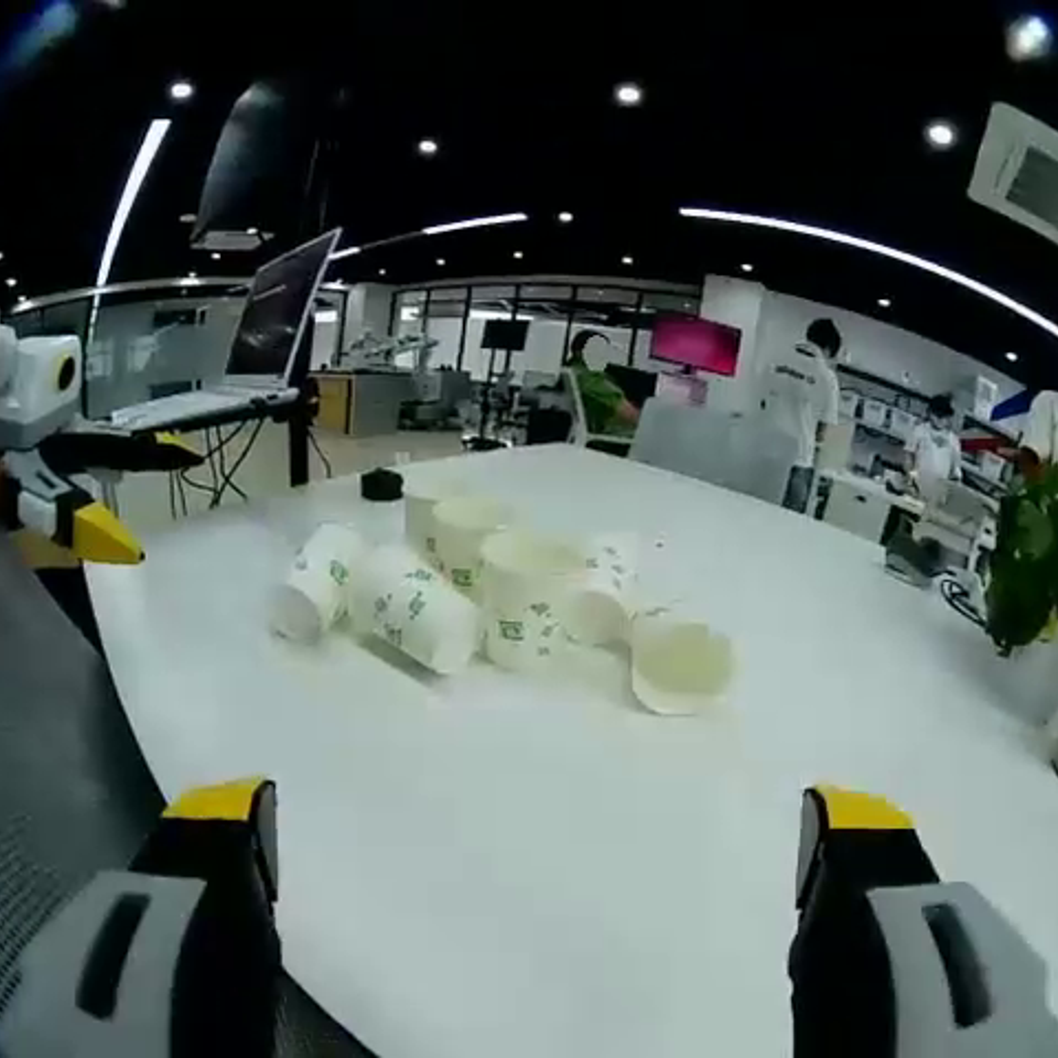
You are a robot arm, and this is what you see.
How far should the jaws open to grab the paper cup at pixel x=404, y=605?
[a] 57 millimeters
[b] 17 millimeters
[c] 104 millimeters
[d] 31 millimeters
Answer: a
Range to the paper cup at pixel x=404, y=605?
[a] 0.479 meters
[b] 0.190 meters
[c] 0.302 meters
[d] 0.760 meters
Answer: c
